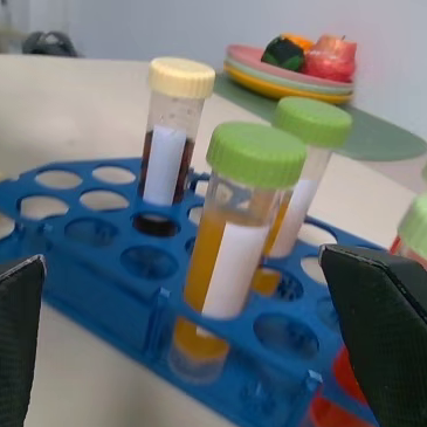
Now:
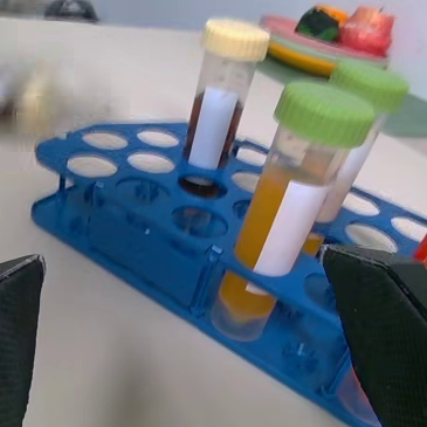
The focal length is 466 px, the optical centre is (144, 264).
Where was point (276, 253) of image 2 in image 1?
[221, 297]
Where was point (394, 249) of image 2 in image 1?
hidden
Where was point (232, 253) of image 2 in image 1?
[180, 296]
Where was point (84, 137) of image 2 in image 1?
[37, 177]
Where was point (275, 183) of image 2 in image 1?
[213, 225]
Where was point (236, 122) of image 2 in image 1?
[188, 157]
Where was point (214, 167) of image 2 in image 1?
[169, 204]
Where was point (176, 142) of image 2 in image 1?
[131, 178]
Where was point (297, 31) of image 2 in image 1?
[263, 59]
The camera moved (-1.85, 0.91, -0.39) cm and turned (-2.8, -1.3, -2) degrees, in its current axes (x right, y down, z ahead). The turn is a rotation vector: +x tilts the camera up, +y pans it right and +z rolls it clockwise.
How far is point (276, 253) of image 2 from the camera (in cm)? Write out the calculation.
Match in image 1: (221, 297)
Lens distortion: small
Corrected for the turn = (221, 297) rotated by (2.8, 1.3, 2) degrees = (231, 277)
Shift in x = 231 - 276 = -45 px
Pixels from centre = 231 - 144 = 87 px
Depth = (focal length × move right - pixels from centre × move ahead) / shift = (466 × (-1.85) - 87 × (-0.39)) / (-45) = (-862.1 - (-33.93)) / (-45) = -828.17 / (-45) = 18.4 cm
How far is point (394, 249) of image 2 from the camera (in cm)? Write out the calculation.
Match in image 1: hidden, so can't triangulate
Depth by eye ≈ 24.7 cm
